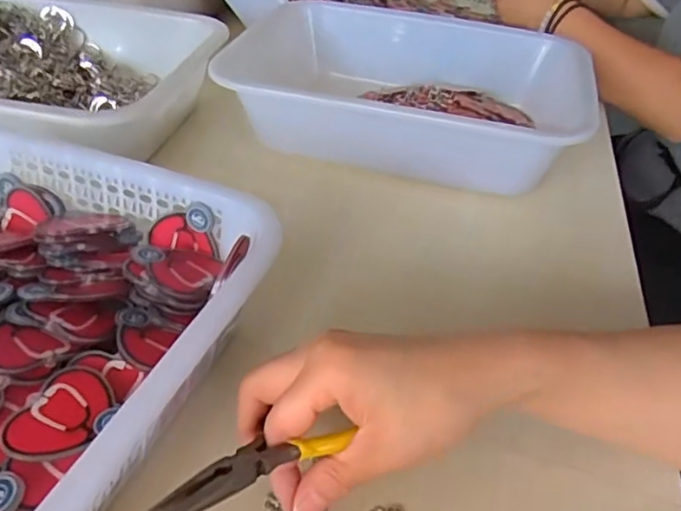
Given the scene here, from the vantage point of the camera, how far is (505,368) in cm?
26.6

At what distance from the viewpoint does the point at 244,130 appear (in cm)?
57.6

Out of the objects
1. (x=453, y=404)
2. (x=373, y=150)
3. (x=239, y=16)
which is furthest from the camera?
(x=239, y=16)

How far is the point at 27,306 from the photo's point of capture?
0.330 meters

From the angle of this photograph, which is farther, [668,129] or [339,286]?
[668,129]

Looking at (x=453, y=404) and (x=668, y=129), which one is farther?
(x=668, y=129)

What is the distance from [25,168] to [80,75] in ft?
0.720

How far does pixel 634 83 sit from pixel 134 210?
51.7 centimetres

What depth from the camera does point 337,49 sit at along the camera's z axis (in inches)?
25.62

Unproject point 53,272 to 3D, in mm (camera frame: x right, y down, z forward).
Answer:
(-166, 10, 348)

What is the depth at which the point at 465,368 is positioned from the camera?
0.854 ft

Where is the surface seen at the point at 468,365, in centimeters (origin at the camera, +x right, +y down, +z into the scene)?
(5.7, 4.9, 26.1)

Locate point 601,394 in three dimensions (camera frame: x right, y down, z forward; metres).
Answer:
(0.127, 0.067, 0.284)

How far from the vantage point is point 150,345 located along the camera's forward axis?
12.47 inches

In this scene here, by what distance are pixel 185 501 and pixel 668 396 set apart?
23.1cm

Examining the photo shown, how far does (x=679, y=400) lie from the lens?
29.2cm

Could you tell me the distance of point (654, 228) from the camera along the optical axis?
0.799m

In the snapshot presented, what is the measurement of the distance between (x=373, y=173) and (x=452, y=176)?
0.229 ft

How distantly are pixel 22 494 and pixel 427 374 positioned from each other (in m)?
0.183

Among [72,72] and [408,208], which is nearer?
[408,208]

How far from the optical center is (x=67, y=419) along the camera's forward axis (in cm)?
29.2

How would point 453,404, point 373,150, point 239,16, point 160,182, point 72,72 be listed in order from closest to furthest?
point 453,404, point 160,182, point 373,150, point 72,72, point 239,16

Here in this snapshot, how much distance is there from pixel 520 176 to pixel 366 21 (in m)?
0.273
